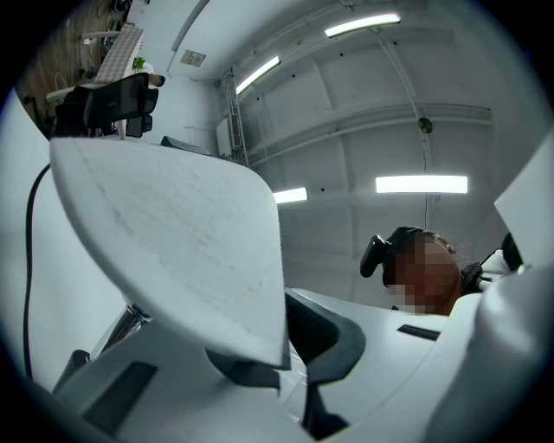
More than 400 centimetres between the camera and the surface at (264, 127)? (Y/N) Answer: N.
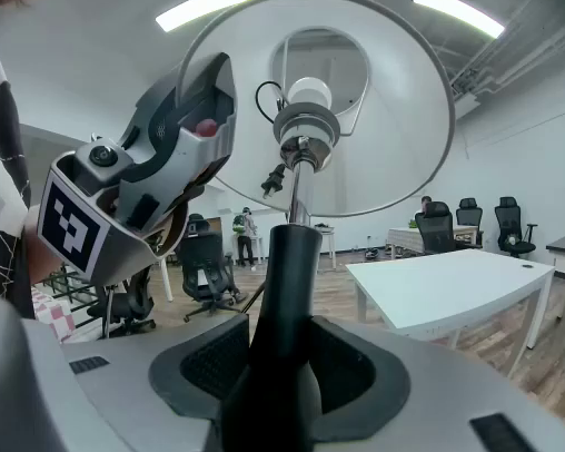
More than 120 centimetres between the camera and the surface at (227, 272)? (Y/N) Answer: Y.
